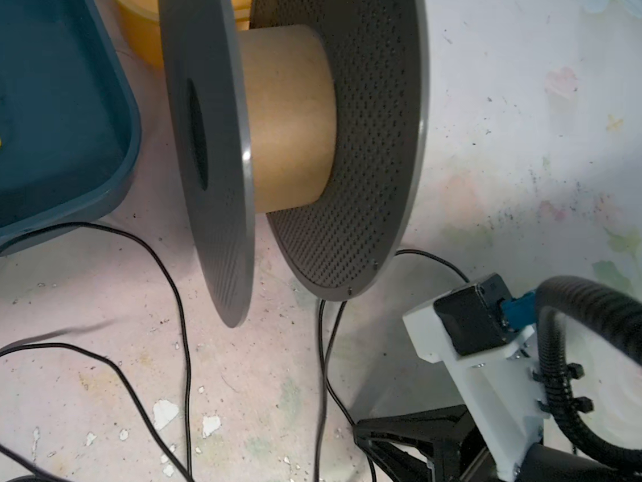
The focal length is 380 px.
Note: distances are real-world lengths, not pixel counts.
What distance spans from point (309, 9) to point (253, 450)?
264mm

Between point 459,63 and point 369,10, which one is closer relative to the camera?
point 369,10

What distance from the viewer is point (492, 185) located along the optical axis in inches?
16.21

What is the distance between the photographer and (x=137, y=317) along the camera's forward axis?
26.1 cm

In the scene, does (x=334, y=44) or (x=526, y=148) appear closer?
(x=334, y=44)

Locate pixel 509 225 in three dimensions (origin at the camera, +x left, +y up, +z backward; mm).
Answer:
(-164, 9, -408)

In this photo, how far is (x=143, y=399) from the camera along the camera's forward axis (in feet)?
0.818

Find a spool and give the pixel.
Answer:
(286, 120)

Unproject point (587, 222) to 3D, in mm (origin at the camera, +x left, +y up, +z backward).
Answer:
(-241, 11, -441)

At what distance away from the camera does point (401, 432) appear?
0.256 metres

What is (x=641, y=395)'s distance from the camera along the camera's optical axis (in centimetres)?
41.5

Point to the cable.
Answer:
[186, 364]

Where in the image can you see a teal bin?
[127, 109]

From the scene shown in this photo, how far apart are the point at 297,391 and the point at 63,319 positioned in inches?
7.28

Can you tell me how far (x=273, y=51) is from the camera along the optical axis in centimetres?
18.8

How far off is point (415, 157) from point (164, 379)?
0.717 feet

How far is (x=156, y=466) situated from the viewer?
242mm

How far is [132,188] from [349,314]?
0.201 meters

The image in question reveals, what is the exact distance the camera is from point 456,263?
37.7 centimetres
